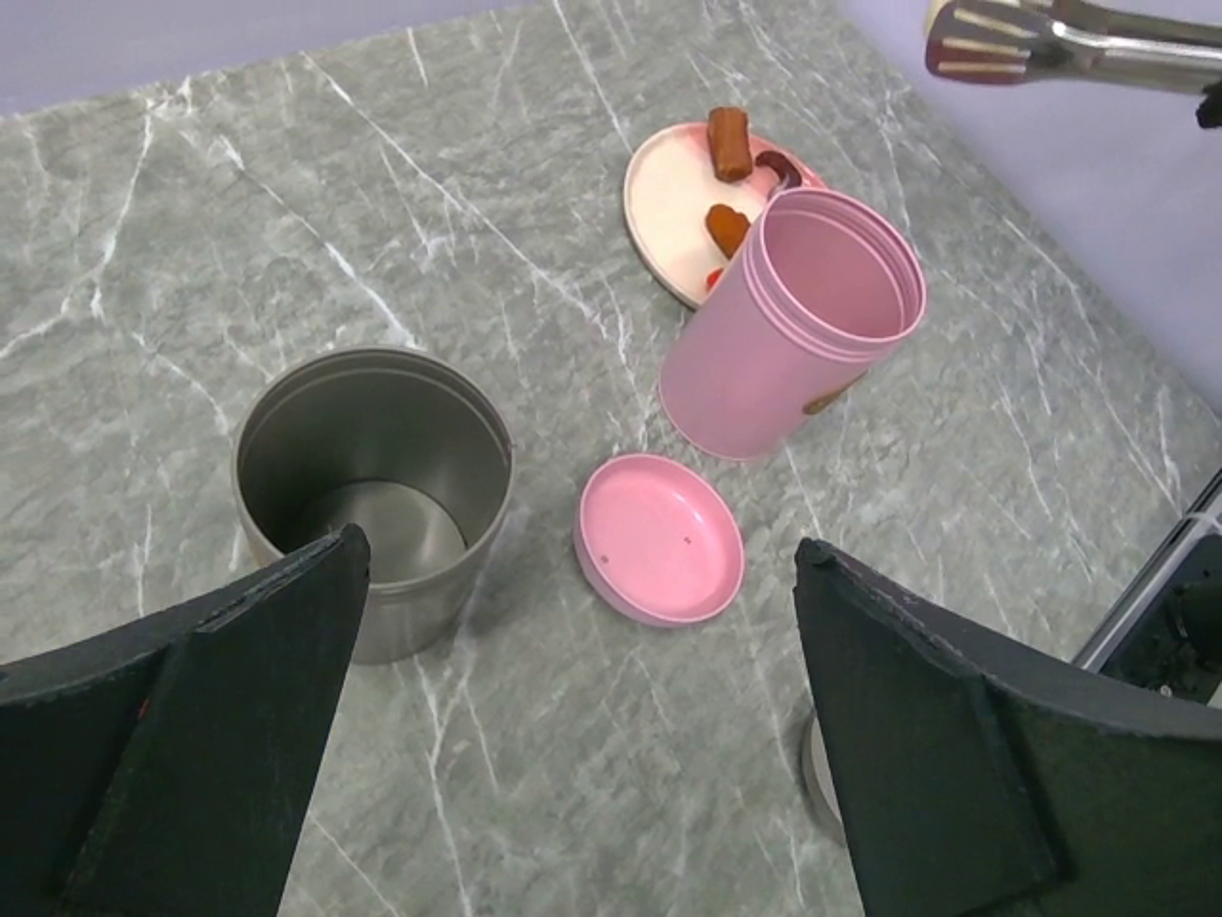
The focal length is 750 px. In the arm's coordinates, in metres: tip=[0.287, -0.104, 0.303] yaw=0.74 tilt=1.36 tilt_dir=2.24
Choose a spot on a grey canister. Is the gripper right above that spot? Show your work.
Grey canister: at (375, 438)
Spot straight below the gripper: (448, 731)
Error right in the image: about -0.056 m
Error up in the image: about 0.127 m
Image right, in the arm's axes = (cos(yaw), sin(yaw)) = (cos(0.74), sin(0.74)) = (0.738, 0.674)
Image up, in the arm's axes = (-sin(yaw), cos(yaw)) = (-0.674, 0.738)
Move = error right * image right + error up * image up = -0.056 * (0.738, 0.674) + 0.127 * (-0.674, 0.738) = (-0.127, 0.056) m
New position = tip + move = (0.287, -0.104) + (-0.127, 0.056) = (0.160, -0.048) m
Length of the move = sqrt((-0.127)^2 + 0.056^2) = 0.139 m
Lined up (within 0.02 m)? 0.139 >= 0.02, so no
